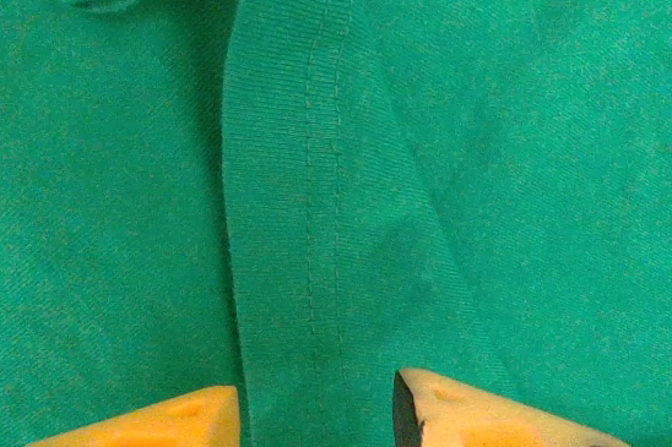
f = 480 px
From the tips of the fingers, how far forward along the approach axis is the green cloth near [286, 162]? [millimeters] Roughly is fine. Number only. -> 24
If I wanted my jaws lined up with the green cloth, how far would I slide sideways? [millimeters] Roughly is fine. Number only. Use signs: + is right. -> -6
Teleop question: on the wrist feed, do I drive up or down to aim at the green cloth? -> up
